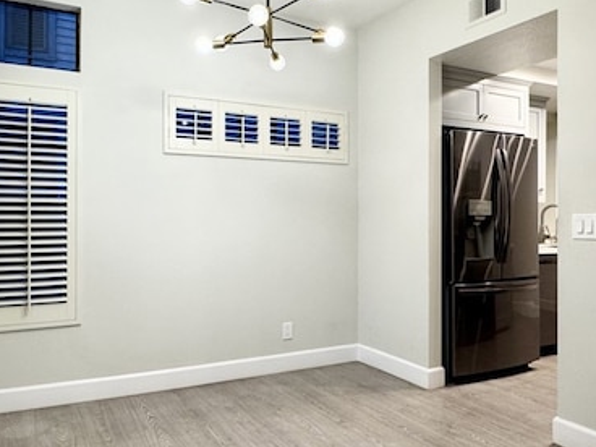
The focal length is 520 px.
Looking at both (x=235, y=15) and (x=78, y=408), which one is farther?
(x=235, y=15)

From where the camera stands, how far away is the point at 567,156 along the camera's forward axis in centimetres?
280

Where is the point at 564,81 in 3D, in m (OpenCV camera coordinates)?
(1.42, -0.76, 2.82)

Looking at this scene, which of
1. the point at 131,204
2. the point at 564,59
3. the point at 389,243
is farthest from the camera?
the point at 389,243

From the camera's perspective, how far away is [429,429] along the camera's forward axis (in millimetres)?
3020

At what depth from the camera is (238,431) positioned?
9.66 feet

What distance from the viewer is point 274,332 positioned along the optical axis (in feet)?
13.3

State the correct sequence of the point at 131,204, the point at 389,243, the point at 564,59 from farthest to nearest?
the point at 389,243
the point at 131,204
the point at 564,59

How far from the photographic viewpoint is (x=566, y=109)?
111 inches

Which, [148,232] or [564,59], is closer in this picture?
[564,59]

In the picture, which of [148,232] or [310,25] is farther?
[310,25]

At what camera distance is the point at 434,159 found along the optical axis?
3723 mm

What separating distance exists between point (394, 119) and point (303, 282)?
1.47m

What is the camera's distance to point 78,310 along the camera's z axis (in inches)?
131

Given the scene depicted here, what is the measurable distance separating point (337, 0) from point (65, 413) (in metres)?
3.37

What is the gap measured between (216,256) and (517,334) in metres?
2.42

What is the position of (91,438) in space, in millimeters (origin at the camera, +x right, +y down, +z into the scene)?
(-1129, 1168, 2808)

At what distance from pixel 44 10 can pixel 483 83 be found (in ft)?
10.6

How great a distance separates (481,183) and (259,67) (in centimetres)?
190

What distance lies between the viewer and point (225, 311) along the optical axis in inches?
152

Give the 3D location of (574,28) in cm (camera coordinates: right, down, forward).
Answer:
(144, -102, 276)

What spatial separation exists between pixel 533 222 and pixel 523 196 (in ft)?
0.77

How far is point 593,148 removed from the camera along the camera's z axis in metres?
2.68
